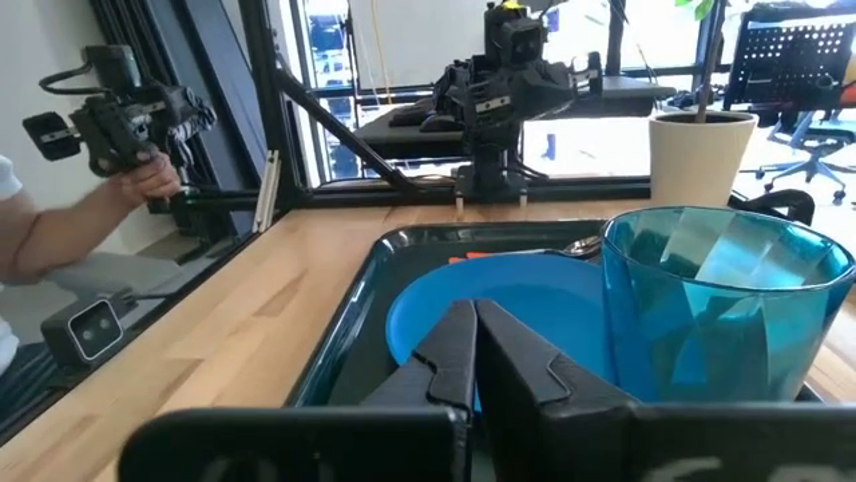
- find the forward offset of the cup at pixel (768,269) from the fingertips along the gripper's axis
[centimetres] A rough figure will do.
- ~7 cm
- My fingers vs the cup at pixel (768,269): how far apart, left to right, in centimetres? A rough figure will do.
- 13 cm to the right
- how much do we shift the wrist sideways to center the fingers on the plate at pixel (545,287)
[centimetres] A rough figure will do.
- 10 cm to the right
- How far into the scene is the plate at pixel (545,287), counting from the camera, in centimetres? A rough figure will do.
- ~44 cm
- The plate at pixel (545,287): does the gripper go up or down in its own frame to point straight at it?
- down
